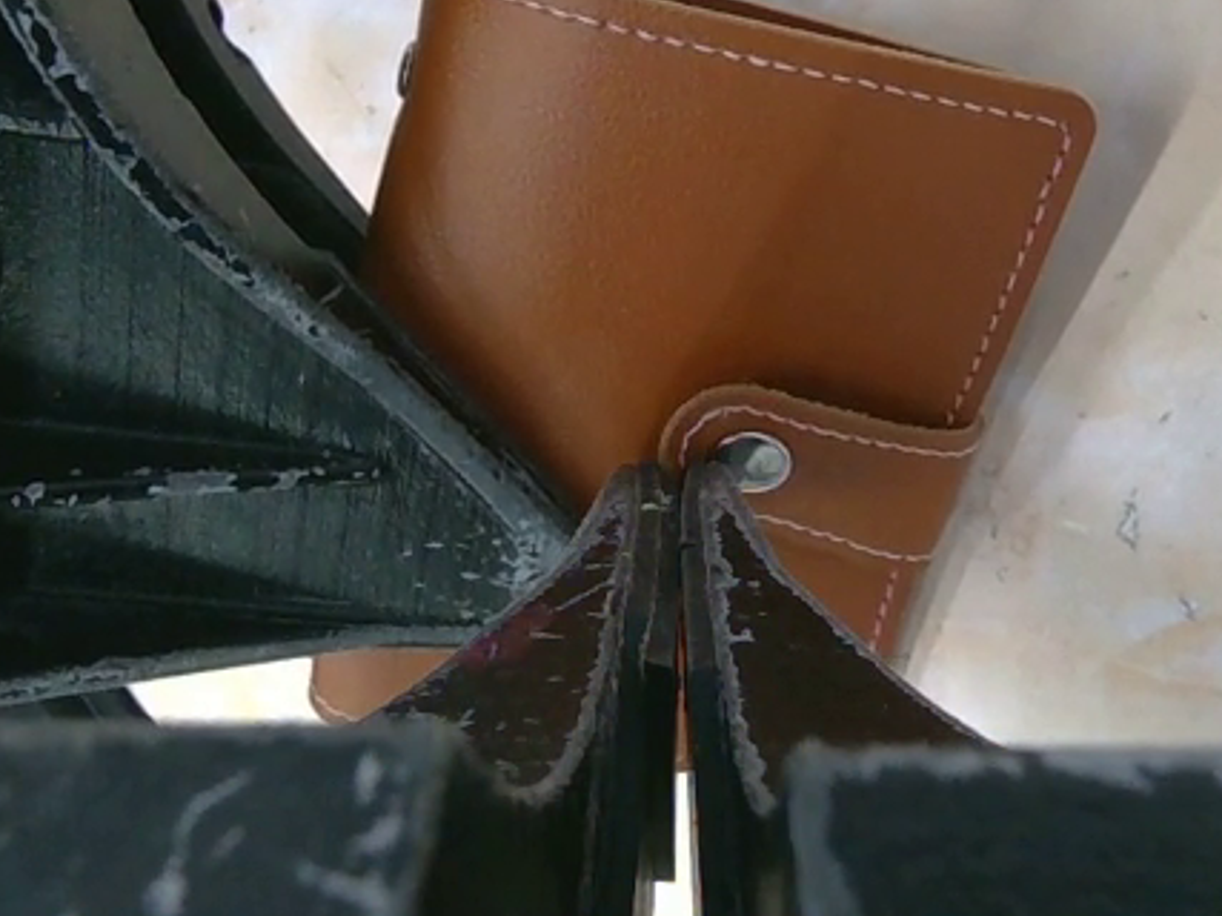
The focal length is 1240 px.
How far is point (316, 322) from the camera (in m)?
0.127
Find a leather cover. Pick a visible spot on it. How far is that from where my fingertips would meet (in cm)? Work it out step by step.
Where the fingertips would meet: pixel (677, 491), depth ≈ 14.9 cm
Leather cover: pixel (722, 198), depth ≈ 13.5 cm
Ahead = object depth - fingertip depth = 13.5 - 14.9 = -1.4 cm
Right of the fingertips ≈ 0.5 cm
Down from the fingertips ≈ -3.4 cm
Straight-line distance = √(ahead² + right² + down²) = √((-1.4)² + 0.5² + (-3.4)²) = 3.7 cm
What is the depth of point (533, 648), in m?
0.090
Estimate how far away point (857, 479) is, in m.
0.149
